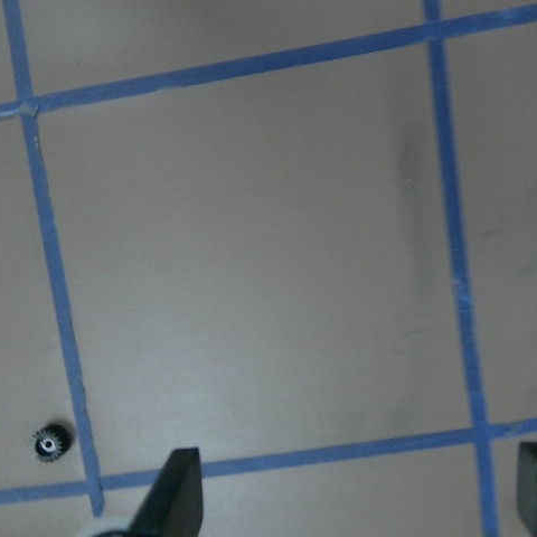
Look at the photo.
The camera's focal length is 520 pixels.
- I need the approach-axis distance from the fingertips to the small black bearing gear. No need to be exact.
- The gripper's remaining advance to be level with the small black bearing gear is 8in.
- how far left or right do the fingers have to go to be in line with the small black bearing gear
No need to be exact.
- To line the gripper up with the small black bearing gear, it needs to move 8in left.
